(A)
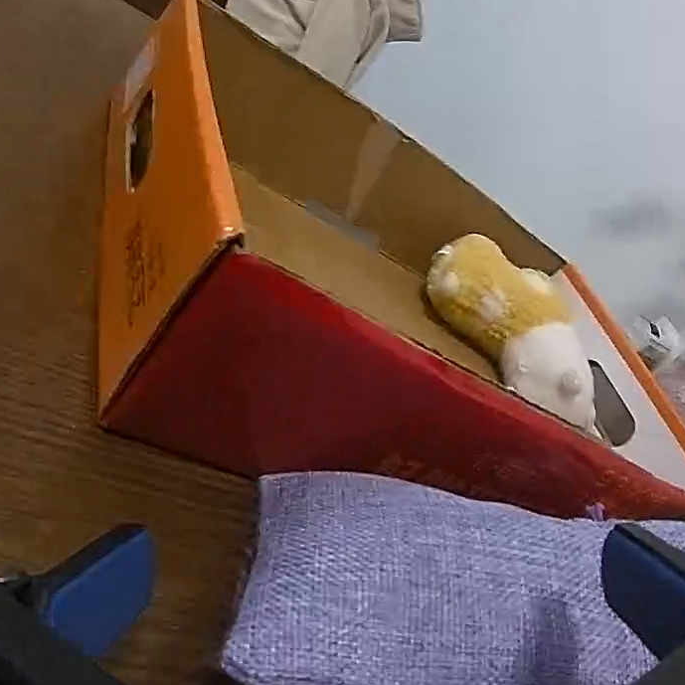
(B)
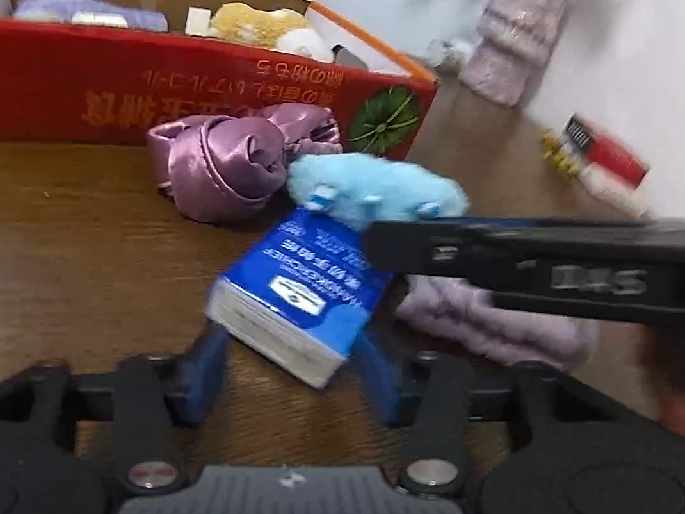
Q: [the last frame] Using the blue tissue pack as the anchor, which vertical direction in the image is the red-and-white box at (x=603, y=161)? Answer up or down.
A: up
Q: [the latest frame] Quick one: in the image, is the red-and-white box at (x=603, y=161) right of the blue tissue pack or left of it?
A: right
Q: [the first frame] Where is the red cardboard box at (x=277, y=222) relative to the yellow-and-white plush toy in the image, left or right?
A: left
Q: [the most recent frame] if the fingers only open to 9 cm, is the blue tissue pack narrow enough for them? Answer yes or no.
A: Yes.
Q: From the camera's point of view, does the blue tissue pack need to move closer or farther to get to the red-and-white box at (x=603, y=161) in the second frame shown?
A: farther
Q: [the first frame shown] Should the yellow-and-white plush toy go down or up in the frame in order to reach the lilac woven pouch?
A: down
